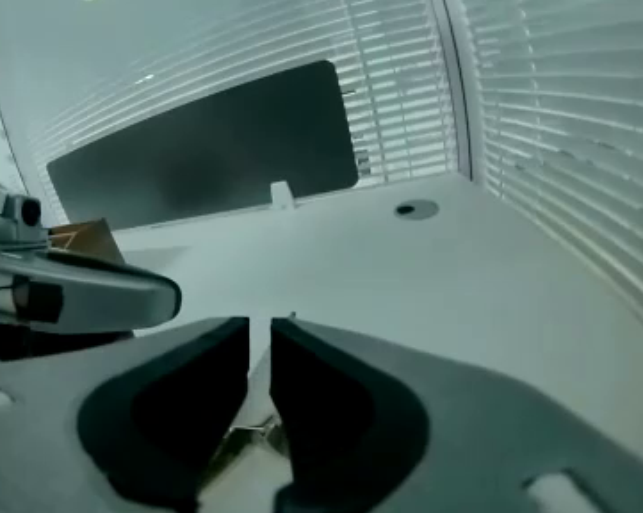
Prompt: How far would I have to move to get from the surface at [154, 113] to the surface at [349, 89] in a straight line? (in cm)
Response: That's roughly 41.7 centimetres.

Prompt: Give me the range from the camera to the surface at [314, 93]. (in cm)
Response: 43.7 centimetres or so.

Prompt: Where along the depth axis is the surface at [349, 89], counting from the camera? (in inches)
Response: The surface at [349, 89] sits about 17.8 inches away.

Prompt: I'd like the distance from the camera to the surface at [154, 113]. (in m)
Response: The surface at [154, 113] sits about 0.439 metres away.

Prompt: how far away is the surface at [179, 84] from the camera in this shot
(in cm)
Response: Depth: 41.6 centimetres.

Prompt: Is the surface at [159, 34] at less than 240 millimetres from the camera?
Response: No.

